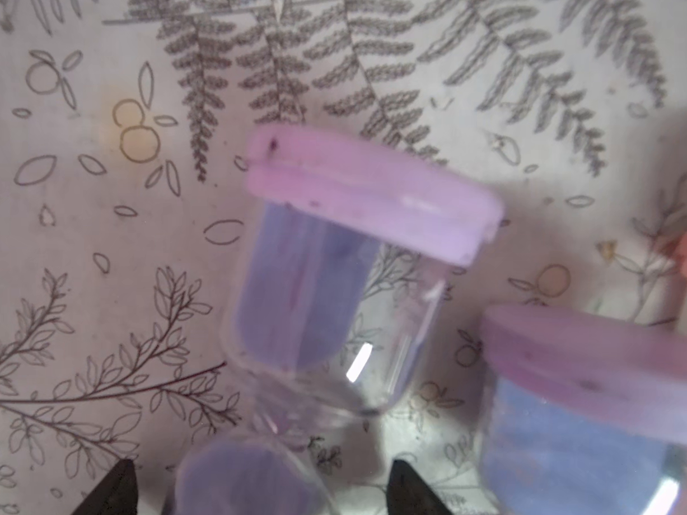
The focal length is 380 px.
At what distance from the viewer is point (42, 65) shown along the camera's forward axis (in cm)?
6.9

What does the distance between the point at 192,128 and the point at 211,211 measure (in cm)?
1.8

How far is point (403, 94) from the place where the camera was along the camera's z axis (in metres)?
0.089

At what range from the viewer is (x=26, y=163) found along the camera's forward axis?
0.232ft

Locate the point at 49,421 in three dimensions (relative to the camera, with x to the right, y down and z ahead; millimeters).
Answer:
(-72, 38, 80)

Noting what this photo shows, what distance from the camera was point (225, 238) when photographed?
8.4 centimetres

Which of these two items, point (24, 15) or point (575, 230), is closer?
point (24, 15)

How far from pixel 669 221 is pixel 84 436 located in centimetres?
15.1

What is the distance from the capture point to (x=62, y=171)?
0.239 feet

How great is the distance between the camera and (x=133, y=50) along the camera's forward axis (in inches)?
2.88

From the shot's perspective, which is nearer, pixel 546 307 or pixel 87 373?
pixel 87 373

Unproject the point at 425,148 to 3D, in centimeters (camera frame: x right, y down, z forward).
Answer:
(1.8, -2.3, 9.2)

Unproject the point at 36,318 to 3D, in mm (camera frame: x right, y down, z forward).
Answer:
(-72, 13, 76)

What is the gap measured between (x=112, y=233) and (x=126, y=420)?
0.044 m

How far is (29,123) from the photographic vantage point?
70 millimetres

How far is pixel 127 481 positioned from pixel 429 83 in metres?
0.109

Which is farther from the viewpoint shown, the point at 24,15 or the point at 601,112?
the point at 601,112

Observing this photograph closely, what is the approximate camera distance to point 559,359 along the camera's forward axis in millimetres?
75

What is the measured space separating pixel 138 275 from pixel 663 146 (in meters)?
0.125

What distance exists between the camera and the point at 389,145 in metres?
0.090

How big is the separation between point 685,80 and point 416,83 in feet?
0.200
